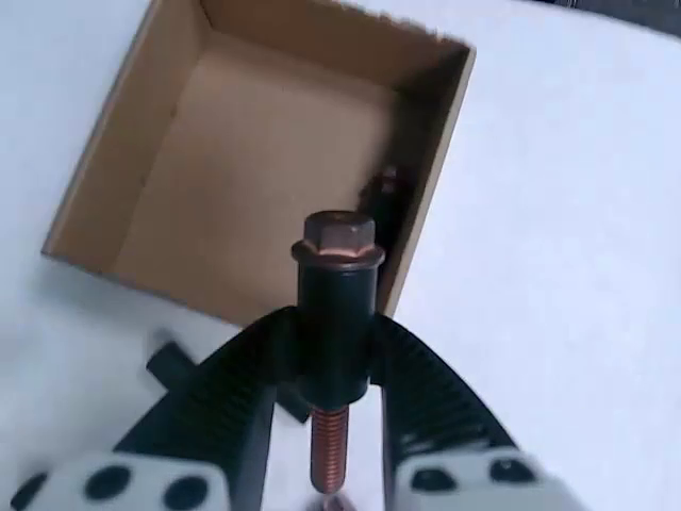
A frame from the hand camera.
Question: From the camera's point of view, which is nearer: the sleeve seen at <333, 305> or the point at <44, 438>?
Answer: the sleeve seen at <333, 305>

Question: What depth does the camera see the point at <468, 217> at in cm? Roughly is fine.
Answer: 26 cm

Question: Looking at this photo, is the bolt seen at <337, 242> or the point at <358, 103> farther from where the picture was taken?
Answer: the point at <358, 103>

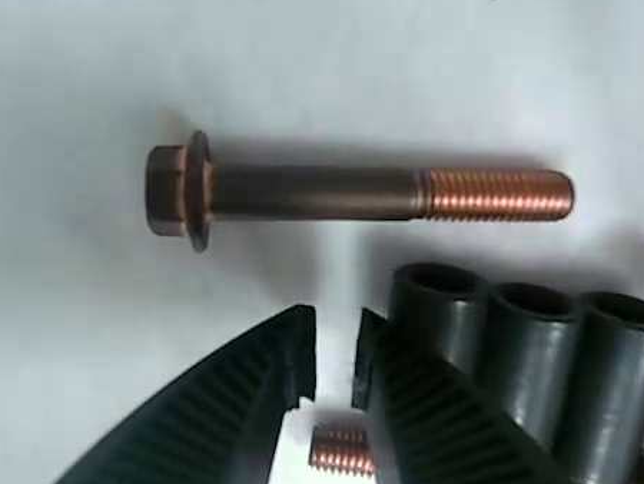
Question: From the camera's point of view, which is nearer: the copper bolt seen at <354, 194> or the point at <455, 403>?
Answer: the point at <455, 403>

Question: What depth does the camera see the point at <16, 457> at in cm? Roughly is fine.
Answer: 17 cm

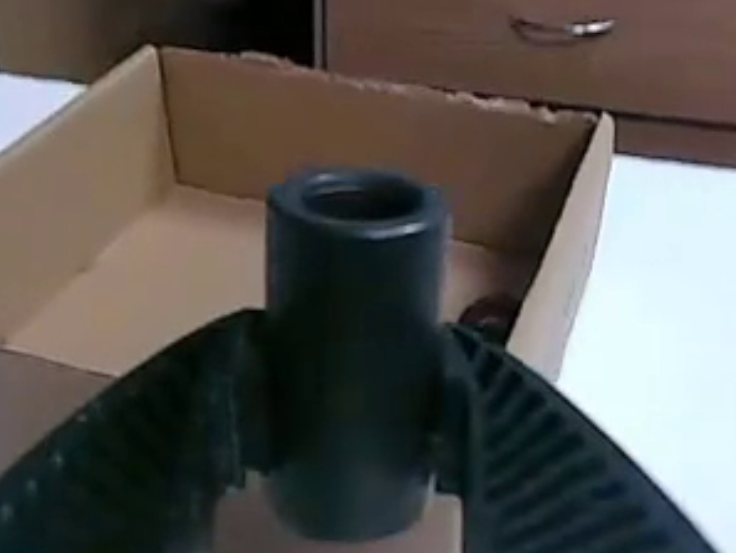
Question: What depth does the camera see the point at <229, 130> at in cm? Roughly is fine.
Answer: 40 cm

